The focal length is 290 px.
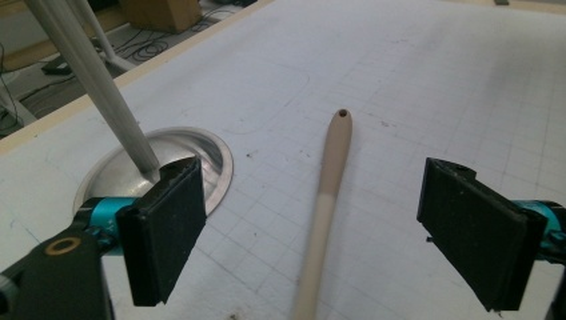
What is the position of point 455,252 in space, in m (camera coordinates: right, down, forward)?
(0.049, 0.026, 0.082)

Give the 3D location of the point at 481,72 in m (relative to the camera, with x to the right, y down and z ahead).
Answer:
(0.245, -0.108, 0.356)

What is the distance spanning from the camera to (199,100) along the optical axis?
364mm

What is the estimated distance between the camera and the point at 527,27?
0.429 metres

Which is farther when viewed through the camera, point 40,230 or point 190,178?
point 40,230

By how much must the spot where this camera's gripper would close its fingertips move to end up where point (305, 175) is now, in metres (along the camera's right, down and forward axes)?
(0.010, 0.007, 0.152)

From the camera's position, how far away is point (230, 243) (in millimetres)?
225

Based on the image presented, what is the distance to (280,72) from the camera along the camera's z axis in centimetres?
39.4

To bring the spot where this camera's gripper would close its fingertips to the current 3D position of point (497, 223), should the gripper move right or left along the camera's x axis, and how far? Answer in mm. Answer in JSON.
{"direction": "right", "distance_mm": 41}

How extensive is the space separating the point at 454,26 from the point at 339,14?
0.188 metres

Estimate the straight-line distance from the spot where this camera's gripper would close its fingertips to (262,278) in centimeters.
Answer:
12.1

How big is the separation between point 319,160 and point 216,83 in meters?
0.197

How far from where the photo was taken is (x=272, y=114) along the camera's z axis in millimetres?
333

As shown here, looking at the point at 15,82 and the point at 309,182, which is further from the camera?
the point at 15,82

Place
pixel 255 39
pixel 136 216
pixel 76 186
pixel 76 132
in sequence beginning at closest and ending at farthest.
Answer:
pixel 136 216, pixel 76 186, pixel 76 132, pixel 255 39

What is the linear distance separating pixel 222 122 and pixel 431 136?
222 millimetres

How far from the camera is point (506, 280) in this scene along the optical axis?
0.213 ft

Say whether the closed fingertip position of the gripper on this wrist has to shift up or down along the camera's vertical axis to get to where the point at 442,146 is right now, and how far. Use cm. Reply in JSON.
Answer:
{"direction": "up", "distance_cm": 2.1}

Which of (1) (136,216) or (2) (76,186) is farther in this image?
(2) (76,186)

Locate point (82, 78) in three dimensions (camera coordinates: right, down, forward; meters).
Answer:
(-0.132, -0.054, 0.188)

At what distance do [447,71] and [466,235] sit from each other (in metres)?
0.354

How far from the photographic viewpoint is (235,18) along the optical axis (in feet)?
1.823

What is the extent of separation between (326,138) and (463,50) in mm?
272

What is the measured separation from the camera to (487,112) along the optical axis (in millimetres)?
305

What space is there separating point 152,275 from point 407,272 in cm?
18.2

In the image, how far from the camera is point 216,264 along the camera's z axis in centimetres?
21.4

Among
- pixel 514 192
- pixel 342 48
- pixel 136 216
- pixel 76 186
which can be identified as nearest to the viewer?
pixel 136 216
